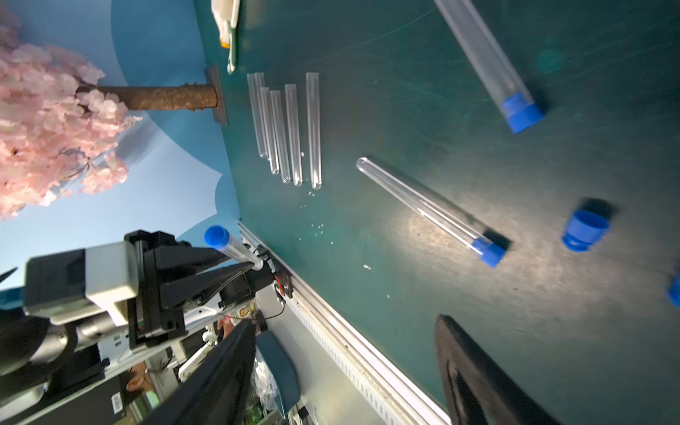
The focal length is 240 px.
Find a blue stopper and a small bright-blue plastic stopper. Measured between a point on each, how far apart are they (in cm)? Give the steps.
Blue stopper: at (525, 114), depth: about 14.3 cm
Small bright-blue plastic stopper: at (216, 233), depth: about 24.2 cm
Offset in the image plane: about 25.1 cm
Depth offset = 24.2 - 14.3 = 9.9 cm
Distance = sqrt(offset in the image plane^2 + depth offset^2) = sqrt(25.1^2 + 9.9^2) = 27.0 cm
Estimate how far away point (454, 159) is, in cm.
19.3
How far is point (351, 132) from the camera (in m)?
0.280
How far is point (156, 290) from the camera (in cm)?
20.8
